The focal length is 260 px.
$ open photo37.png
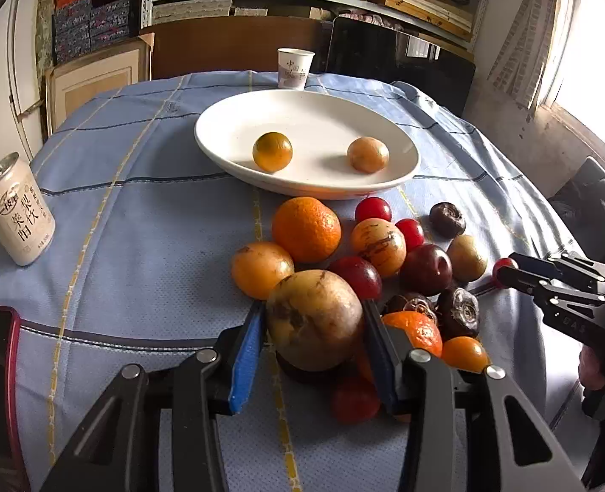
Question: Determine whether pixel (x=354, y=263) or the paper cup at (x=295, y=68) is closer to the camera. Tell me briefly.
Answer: Pixel (x=354, y=263) is closer.

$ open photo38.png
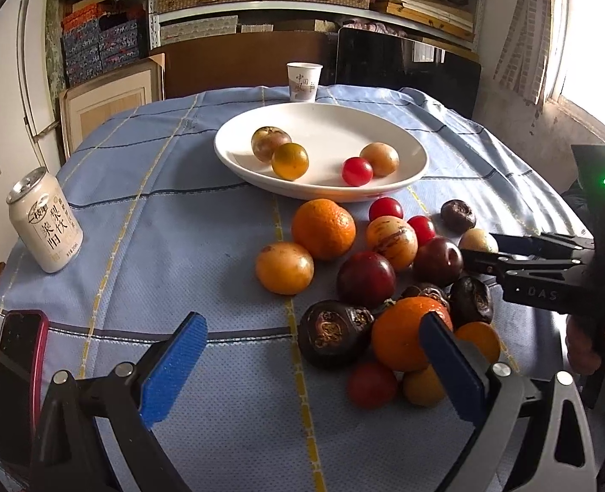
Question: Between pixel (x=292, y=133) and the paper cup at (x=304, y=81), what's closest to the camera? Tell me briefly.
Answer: It looks like pixel (x=292, y=133) is nearer.

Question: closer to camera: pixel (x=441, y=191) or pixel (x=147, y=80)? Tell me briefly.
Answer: Pixel (x=441, y=191) is closer to the camera.

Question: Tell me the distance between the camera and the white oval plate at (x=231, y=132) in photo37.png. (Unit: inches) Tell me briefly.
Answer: Around 11.1 in.

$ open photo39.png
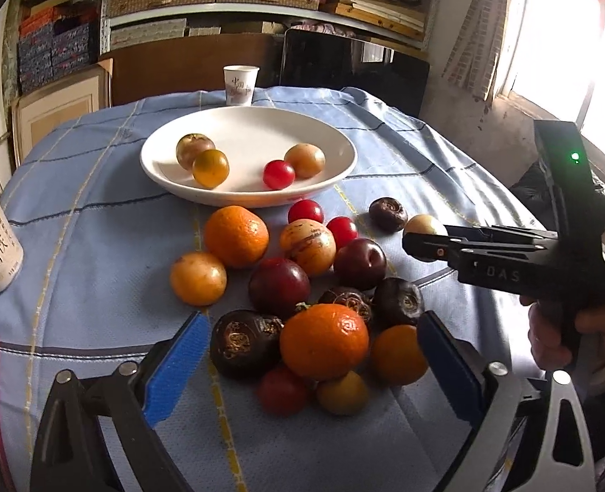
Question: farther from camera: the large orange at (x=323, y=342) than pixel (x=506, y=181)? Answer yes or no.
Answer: No.

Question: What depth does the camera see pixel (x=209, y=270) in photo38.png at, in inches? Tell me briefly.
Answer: 7.5 in from the camera.

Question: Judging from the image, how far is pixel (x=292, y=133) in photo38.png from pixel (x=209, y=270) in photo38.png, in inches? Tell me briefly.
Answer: Roughly 9.7 in in a straight line.

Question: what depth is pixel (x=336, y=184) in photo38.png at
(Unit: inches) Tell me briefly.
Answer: It's about 10.3 in away.

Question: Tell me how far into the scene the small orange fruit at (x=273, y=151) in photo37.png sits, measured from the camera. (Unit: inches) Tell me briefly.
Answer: About 8.6 in.

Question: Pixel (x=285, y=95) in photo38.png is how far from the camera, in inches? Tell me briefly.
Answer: Pixel (x=285, y=95) in photo38.png sits about 20.3 in away.

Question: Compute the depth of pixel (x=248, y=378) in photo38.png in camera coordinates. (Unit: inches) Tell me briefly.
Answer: 5.4 in from the camera.

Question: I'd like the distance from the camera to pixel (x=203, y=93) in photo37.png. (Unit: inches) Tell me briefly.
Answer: About 16.0 in.

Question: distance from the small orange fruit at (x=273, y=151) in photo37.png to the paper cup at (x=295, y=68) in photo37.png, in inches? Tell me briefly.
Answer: Estimated: 12.6 in.

